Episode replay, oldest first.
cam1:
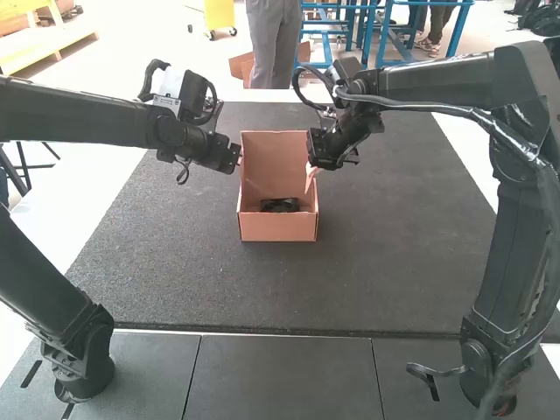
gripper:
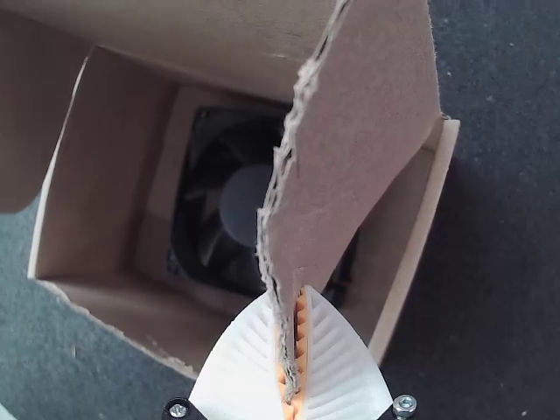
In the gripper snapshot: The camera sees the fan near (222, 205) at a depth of 24.2 cm.
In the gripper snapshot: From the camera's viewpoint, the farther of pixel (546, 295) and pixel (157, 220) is pixel (157, 220).
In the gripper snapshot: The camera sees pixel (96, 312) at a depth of 21.2 cm.
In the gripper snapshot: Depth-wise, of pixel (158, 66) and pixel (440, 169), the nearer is pixel (440, 169).
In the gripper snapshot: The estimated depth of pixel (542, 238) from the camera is 22.3 cm.
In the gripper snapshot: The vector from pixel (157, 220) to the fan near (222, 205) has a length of 6.8 cm.
